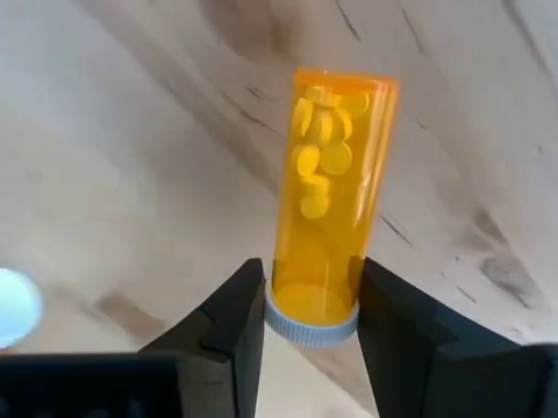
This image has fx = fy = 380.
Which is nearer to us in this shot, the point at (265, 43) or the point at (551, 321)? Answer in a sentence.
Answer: That's the point at (265, 43).
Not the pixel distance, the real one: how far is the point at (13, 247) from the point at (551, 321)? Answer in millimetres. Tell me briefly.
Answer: About 209 millimetres, straight-line.
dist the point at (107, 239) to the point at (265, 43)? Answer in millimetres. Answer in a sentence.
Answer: I'd say 84 millimetres.
